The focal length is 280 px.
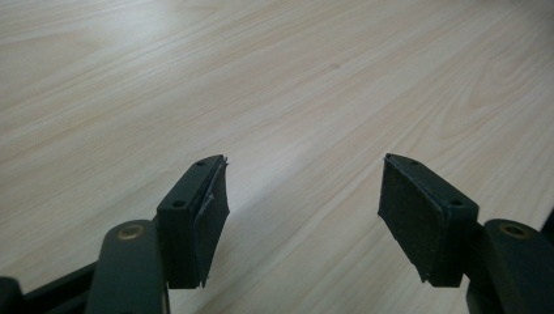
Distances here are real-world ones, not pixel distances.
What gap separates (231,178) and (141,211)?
0.044 meters

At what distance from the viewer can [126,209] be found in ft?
0.420

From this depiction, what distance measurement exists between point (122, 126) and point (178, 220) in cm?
10.6

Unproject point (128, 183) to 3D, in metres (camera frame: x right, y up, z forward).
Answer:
(-0.070, -0.013, 0.134)

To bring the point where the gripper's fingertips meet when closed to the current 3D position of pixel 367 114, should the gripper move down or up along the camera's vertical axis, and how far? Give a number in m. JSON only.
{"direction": "up", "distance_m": 0.034}

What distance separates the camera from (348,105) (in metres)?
0.179

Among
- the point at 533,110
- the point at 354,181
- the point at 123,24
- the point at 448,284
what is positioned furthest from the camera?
the point at 533,110

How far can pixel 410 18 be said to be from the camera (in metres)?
0.235

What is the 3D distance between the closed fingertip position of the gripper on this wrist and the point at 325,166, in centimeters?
4.5

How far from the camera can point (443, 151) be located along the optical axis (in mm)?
174

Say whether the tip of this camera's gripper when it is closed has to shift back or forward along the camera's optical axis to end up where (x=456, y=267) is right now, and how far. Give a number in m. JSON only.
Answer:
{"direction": "back", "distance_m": 0.043}

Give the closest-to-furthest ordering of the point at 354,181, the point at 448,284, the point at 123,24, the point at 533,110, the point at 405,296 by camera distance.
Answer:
the point at 448,284 → the point at 405,296 → the point at 354,181 → the point at 123,24 → the point at 533,110

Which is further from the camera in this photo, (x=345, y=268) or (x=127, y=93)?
(x=127, y=93)

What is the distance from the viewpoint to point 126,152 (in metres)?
0.141

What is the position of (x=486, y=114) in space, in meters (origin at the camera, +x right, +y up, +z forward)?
(0.146, 0.030, 0.196)

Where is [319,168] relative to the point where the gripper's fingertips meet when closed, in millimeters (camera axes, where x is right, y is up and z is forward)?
(13, 2, 41)

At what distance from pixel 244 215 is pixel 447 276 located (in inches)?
3.43

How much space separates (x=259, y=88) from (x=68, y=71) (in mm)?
107

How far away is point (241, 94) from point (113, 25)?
0.095 meters

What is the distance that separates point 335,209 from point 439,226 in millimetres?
78

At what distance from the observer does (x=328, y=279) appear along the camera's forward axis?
0.420 ft

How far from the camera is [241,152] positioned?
5.94 inches

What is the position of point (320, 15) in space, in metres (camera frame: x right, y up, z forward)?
(0.033, 0.109, 0.217)

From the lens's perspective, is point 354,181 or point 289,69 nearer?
point 354,181

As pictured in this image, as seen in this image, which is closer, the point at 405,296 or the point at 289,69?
the point at 405,296

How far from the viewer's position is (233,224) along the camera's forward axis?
13.3 cm

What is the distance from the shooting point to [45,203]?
0.124m
